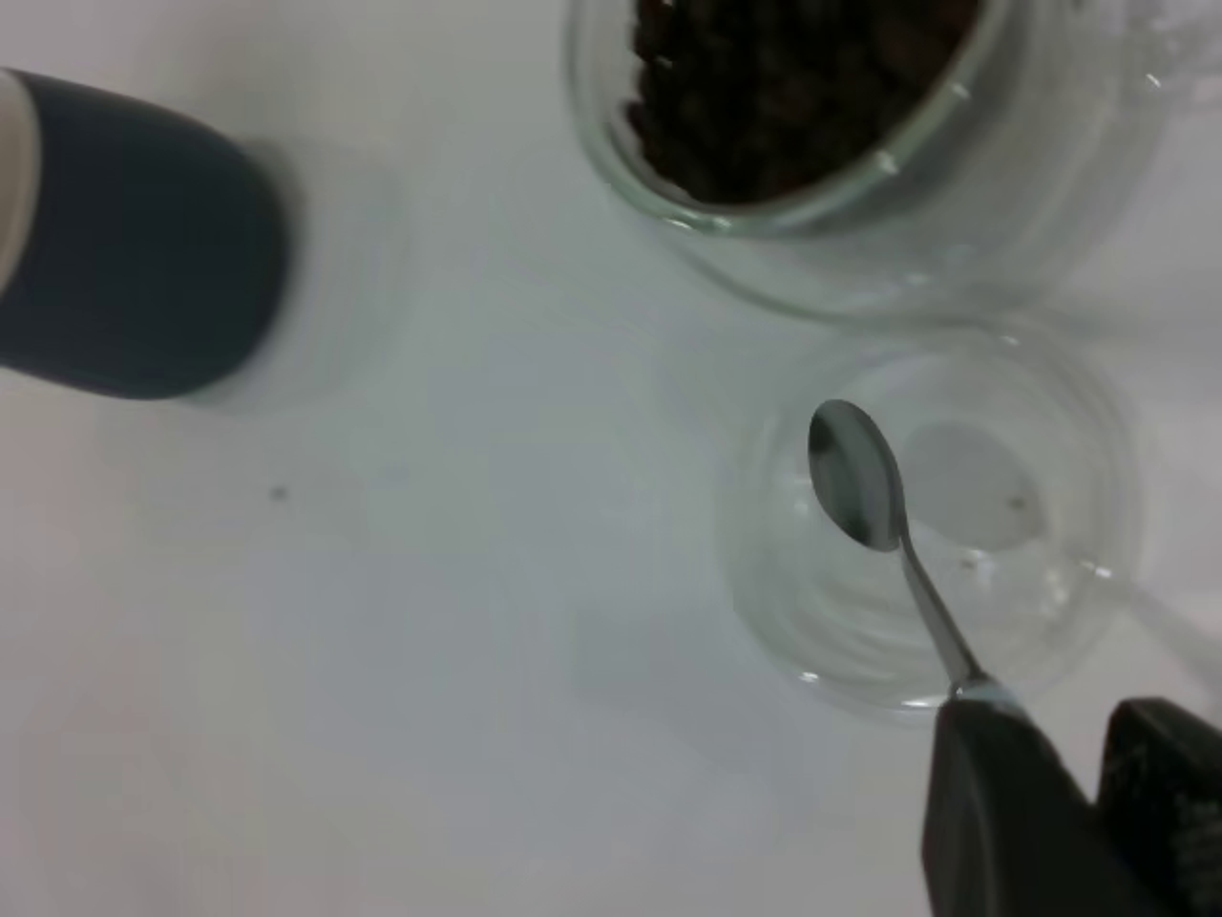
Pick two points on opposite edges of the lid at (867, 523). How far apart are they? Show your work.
Real size: about 9.2 cm
Opposite edges: (720, 533), (1132, 506)
Size in pixels = sqrt((1132 - 720)^2 + (533 - 506)^2) = 413 px
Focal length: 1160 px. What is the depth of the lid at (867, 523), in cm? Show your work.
Distance = focal length * real size / size in pixels = 1160 * 9.2 / 413 = 25.8 cm
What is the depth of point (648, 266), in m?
0.31
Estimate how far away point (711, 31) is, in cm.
22.4
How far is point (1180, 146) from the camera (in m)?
0.24
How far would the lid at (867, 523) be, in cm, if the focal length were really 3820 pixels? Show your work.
Distance = focal length * real size / size in pixels = 3820 * 9.2 / 413 = 85.1 cm
